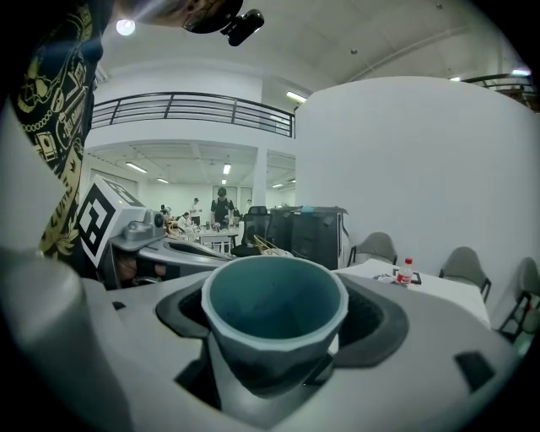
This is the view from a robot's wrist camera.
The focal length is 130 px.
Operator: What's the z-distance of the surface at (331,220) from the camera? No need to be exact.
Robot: Approx. 51 inches.
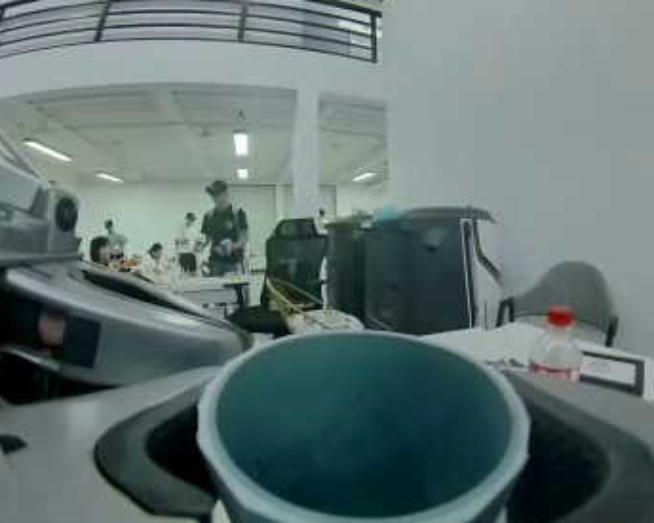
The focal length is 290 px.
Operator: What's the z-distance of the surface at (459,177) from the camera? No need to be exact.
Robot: Approx. 73 inches.
